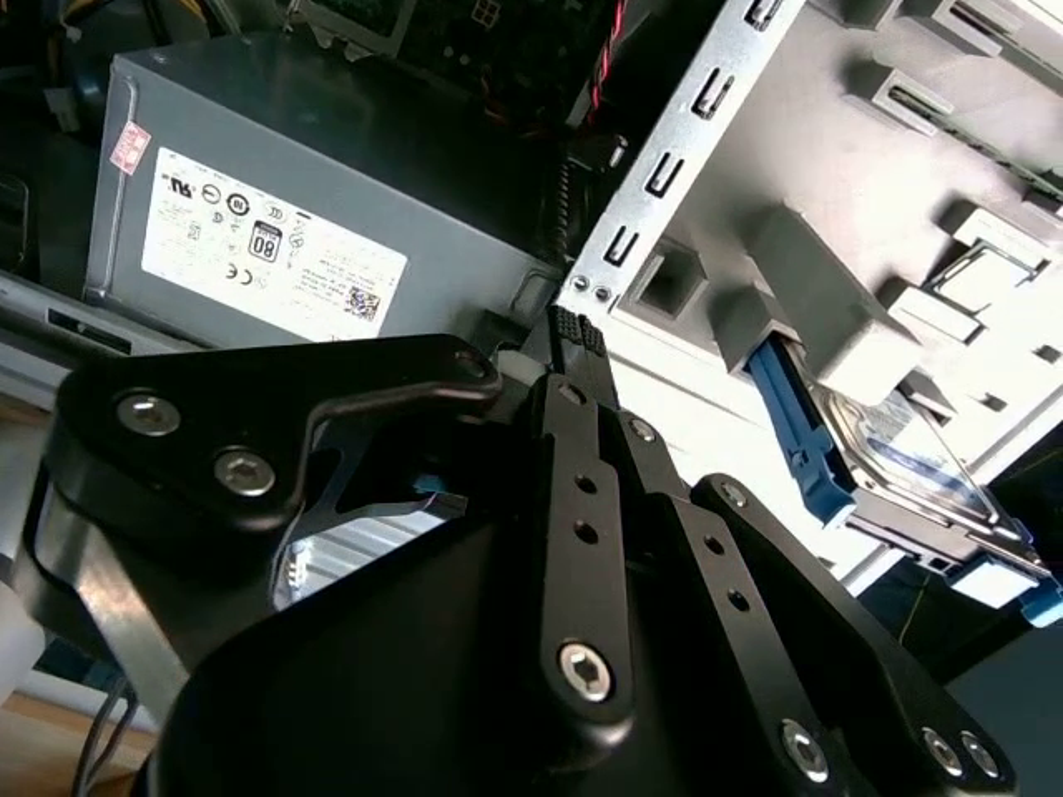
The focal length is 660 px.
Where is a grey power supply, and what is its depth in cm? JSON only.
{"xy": [293, 191], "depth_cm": 19.4}
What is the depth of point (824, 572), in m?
0.11
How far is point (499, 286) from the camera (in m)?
0.21
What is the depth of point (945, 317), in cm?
35.6
